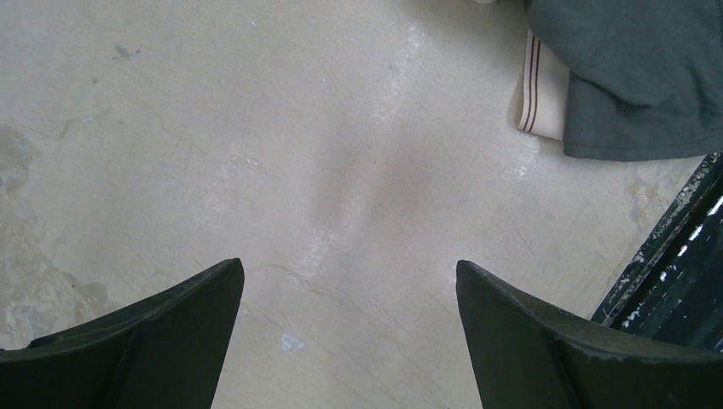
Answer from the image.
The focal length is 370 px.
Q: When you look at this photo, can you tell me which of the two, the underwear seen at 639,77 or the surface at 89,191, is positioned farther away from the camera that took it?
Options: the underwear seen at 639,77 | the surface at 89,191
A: the surface at 89,191
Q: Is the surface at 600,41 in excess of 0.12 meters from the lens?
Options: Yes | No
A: Yes
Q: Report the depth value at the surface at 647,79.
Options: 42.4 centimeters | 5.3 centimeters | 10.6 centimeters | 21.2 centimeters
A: 21.2 centimeters
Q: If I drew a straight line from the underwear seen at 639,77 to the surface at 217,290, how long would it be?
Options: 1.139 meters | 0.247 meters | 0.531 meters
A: 0.247 meters
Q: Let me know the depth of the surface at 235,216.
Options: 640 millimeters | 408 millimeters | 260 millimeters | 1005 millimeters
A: 260 millimeters
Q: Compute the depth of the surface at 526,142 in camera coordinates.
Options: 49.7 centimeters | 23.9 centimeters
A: 23.9 centimeters
